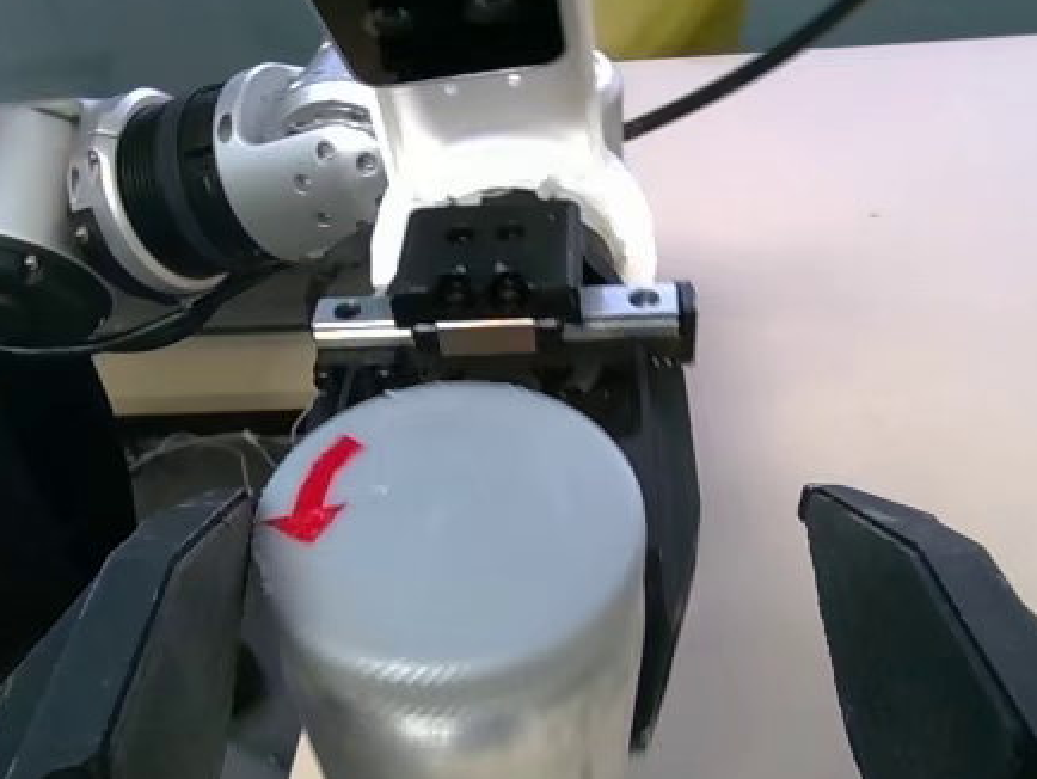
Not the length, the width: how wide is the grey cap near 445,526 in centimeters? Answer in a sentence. That'd be about 4.9 cm.
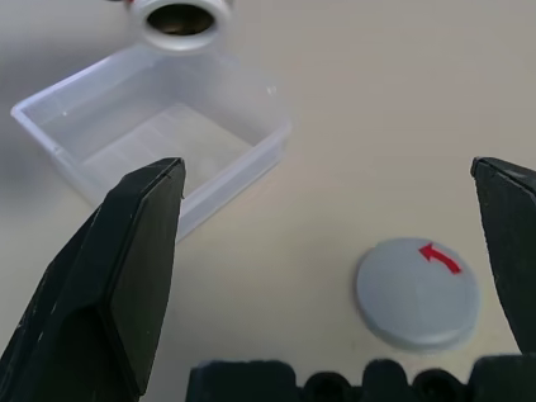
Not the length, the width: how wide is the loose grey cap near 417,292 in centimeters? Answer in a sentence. That'd be about 5.0 cm.
